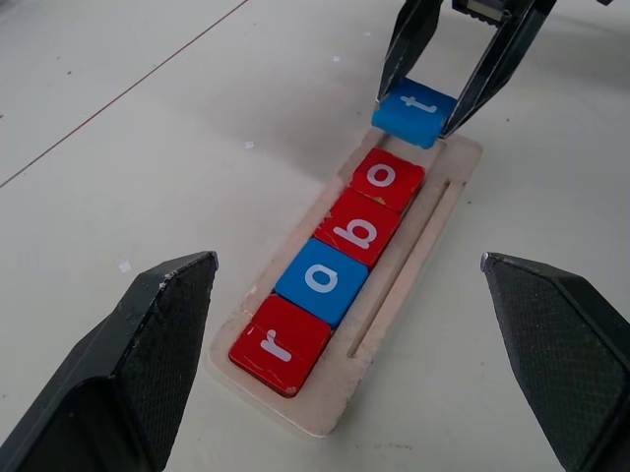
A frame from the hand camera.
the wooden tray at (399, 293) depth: 170 mm
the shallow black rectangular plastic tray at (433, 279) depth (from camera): Not in this picture
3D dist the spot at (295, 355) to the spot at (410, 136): 110 mm
